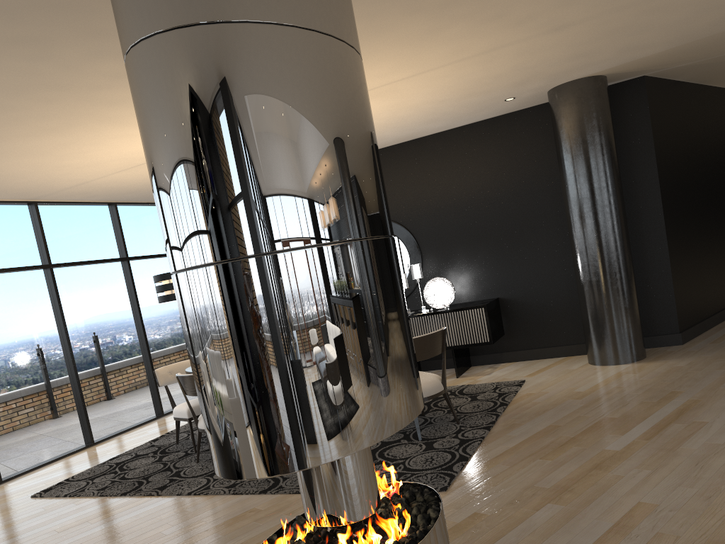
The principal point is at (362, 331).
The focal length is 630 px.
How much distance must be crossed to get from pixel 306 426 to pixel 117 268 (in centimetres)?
669

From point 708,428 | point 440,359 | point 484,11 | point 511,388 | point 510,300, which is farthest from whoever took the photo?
point 440,359

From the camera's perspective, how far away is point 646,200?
20.9ft

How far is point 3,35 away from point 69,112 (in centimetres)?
127

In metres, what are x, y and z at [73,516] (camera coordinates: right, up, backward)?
(-2.13, -1.36, -4.61)

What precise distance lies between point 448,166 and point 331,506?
19.0 ft

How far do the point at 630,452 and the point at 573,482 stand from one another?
0.52m

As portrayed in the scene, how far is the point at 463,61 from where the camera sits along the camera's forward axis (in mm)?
4597

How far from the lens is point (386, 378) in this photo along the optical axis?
1.89 m

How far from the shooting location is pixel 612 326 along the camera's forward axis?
606 cm

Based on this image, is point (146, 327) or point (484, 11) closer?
point (484, 11)

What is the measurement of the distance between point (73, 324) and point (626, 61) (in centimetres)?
620

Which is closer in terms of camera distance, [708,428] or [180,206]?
[180,206]

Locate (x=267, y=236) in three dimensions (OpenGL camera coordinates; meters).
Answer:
(-0.25, 0.25, -1.64)

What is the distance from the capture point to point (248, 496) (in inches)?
170

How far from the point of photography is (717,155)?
7455 millimetres

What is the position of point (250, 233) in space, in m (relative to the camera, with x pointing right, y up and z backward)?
(-0.29, 0.26, -1.63)

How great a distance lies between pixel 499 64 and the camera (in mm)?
4833

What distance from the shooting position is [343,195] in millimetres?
1792

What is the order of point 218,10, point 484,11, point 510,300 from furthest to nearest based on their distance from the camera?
point 510,300
point 484,11
point 218,10

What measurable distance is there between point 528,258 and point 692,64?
2.43 meters

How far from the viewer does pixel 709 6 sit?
14.4 ft

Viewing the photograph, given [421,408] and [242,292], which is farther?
[421,408]
